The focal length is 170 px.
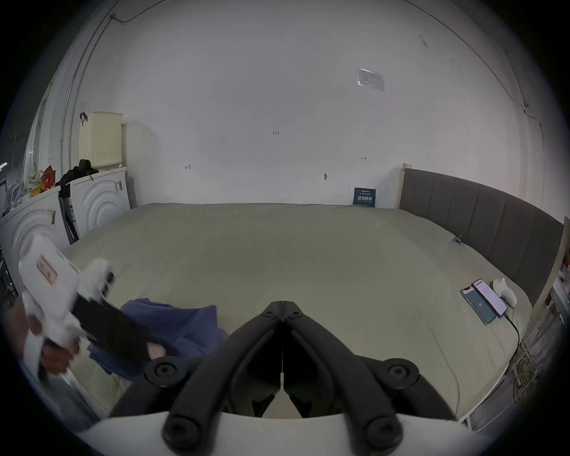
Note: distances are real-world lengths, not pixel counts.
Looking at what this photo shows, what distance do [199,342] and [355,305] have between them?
298mm

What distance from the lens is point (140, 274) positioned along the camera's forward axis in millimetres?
338

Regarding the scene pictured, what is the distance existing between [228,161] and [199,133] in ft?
1.012

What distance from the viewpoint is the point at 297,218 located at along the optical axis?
784 mm

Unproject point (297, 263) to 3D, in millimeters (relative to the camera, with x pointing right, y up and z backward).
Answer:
(32, -94, -444)

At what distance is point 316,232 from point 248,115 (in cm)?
87.3

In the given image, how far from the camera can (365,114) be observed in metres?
0.902

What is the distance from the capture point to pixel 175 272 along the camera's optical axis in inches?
14.60

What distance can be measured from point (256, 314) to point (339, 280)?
20.9cm

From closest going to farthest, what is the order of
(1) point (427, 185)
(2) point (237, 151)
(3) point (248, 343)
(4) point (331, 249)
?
(3) point (248, 343)
(4) point (331, 249)
(1) point (427, 185)
(2) point (237, 151)

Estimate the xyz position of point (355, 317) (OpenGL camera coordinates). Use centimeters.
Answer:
(13.4, -17.0, -27.5)

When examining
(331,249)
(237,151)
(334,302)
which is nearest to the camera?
(334,302)

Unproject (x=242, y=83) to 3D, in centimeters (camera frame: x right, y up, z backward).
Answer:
(-27.9, 95.7, -82.4)

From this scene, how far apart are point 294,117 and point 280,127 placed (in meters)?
0.114

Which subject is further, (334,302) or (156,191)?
(156,191)

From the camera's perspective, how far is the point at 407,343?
0.664 feet

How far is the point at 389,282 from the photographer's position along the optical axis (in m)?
0.357

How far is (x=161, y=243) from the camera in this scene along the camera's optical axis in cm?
50.7

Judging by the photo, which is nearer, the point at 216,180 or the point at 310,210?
the point at 310,210

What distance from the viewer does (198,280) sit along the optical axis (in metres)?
0.355

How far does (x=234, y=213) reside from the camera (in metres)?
0.869

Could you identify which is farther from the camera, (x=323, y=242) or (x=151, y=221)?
(x=151, y=221)

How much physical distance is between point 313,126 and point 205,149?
2.412 ft
